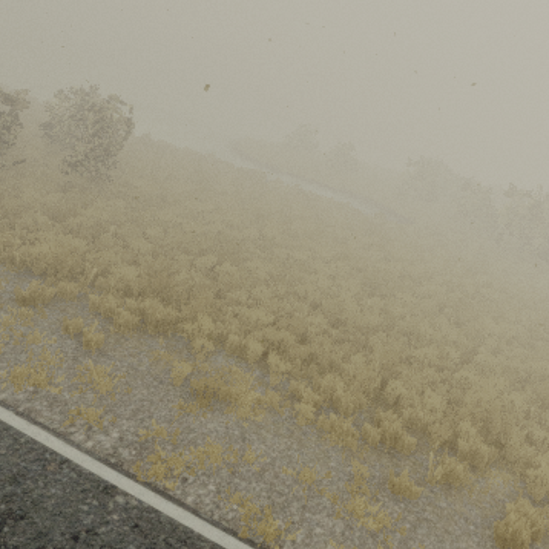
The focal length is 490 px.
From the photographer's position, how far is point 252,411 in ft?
27.0

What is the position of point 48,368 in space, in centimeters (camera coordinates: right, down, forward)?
(-324, 129, 827)

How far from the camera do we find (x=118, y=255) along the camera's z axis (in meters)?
12.2

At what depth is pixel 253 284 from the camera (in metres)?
12.2

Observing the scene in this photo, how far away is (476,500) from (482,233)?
2098cm

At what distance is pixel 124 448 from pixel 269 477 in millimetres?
1860

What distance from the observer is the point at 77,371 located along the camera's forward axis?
8.36m

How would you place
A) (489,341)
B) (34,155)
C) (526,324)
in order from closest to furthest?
1. (489,341)
2. (526,324)
3. (34,155)

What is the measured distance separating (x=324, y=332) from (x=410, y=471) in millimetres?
4189

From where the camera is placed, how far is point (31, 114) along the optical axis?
89.1ft

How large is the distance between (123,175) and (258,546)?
53.0 ft

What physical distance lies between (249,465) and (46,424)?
8.56ft

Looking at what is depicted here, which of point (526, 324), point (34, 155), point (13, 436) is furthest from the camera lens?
point (34, 155)

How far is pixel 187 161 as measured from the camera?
24429 mm

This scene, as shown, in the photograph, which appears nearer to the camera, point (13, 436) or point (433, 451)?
point (13, 436)

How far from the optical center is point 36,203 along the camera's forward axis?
1447 centimetres

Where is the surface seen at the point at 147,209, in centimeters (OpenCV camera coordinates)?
(-404, -227, 1693)

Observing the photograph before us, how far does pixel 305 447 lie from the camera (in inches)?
303

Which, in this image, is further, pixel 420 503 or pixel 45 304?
pixel 45 304

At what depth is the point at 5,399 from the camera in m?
7.47

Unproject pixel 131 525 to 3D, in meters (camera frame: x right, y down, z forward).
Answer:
(-1.39, 2.50, 5.88)

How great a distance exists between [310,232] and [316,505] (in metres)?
11.4
